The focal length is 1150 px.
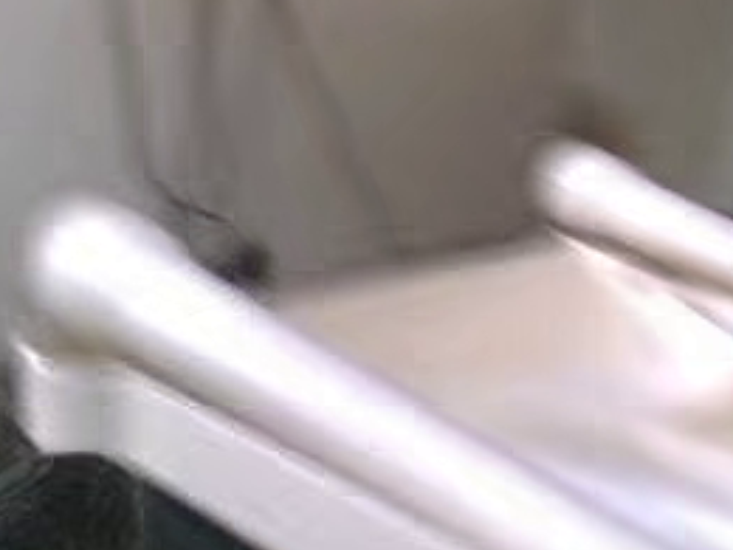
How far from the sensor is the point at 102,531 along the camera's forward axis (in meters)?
0.090

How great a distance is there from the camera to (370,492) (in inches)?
13.07

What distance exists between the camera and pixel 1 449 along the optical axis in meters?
0.408

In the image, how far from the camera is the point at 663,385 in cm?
50.6

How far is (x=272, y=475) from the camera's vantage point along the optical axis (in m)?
0.353

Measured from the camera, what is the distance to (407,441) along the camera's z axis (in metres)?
0.334
